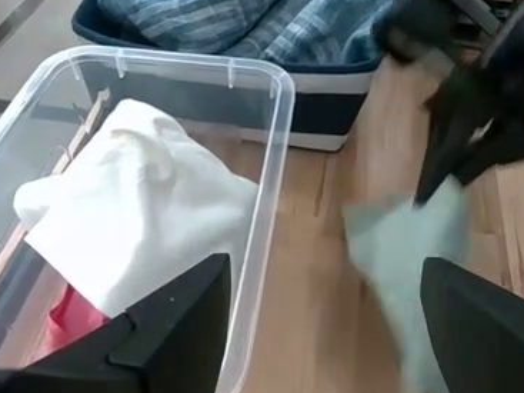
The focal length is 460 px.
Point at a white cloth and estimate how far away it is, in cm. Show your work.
Location: (144, 207)
Edge pixels: (76, 289), (207, 152)
Apparent size = √((207 - 76)² + (289 - 152)²) = 190 px
Physical size ≈ 11.3 cm
Depth = focal length · physical size / apparent size = 460 · 11.3 / 190 = 27.4 cm
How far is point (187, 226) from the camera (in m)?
0.276
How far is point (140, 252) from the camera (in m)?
0.259
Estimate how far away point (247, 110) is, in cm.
38.7
